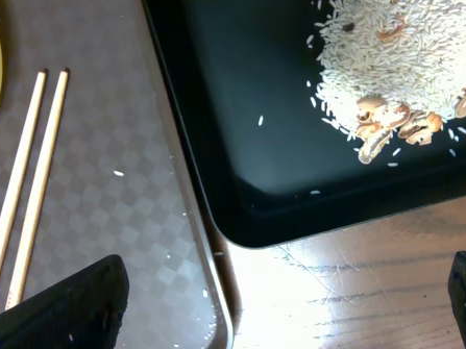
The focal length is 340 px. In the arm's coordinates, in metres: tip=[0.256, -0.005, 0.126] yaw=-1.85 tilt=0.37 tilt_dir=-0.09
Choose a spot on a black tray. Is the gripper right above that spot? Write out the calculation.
Black tray: pixel (233, 20)
Where the gripper would land: (296, 198)
Error right in the picture ≈ -0.043 m
Error up in the picture ≈ 0.119 m
Picture right, in the arm's axes = (cos(yaw), sin(yaw)) = (cos(-1.85), sin(-1.85)) = (-0.276, -0.961)
Picture up, in the arm's axes = (-sin(yaw), cos(yaw)) = (0.961, -0.276)
Move = error right * picture right + error up * picture up = -0.043 * (-0.276, -0.961) + 0.119 * (0.961, -0.276) = (0.126, 0.008) m
Goal = tip + move = (0.256, -0.005) + (0.126, 0.008) = (0.382, 0.003) m
Distance to move = sqrt(0.126^2 + 0.008^2) = 0.126 m
Lined up (within 0.02 m)? 0.126 >= 0.02, so no
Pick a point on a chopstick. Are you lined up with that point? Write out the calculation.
Chopstick: pixel (15, 187)
Where the gripper would land: (296, 198)
Error right in the picture ≈ -0.207 m
Error up in the picture ≈ 0.004 m
Picture right, in the arm's axes = (cos(yaw), sin(yaw)) = (cos(-1.85), sin(-1.85)) = (-0.276, -0.961)
Picture up, in the arm's axes = (-sin(yaw), cos(yaw)) = (0.961, -0.276)
Move = error right * picture right + error up * picture up = -0.207 * (-0.276, -0.961) + 0.004 * (0.961, -0.276) = (0.061, 0.198) m
Goal = tip + move = (0.256, -0.005) + (0.061, 0.198) = (0.317, 0.193) m
Distance to move = sqrt(0.061^2 + 0.198^2) = 0.207 m
Lined up (within 0.02 m)? 0.207 >= 0.02, so no
